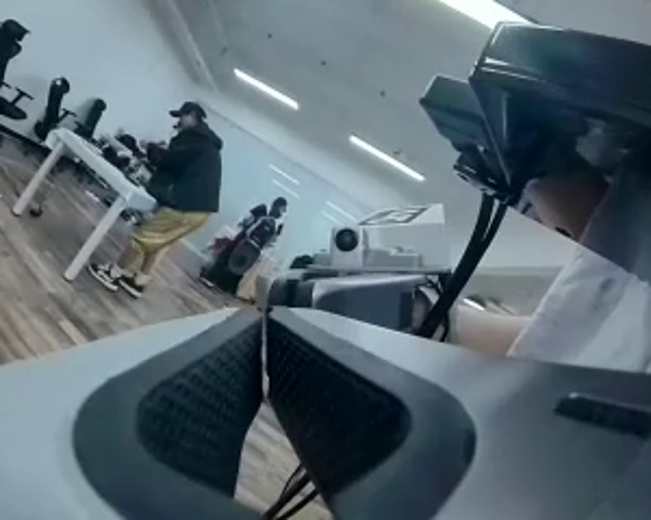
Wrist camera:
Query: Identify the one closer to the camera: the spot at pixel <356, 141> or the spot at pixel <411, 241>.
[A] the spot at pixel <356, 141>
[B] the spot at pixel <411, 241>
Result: B
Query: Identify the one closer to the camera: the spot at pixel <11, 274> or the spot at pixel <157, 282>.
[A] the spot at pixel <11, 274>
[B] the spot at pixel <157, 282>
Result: A
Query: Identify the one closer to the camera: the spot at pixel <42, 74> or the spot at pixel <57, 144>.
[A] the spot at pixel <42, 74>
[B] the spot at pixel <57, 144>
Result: B
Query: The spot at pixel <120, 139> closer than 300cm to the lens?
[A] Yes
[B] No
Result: B
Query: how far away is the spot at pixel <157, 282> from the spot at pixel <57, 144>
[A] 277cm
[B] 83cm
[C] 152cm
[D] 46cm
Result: C
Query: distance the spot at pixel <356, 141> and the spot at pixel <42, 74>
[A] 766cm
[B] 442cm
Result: B
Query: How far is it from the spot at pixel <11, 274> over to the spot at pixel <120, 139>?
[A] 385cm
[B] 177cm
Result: A
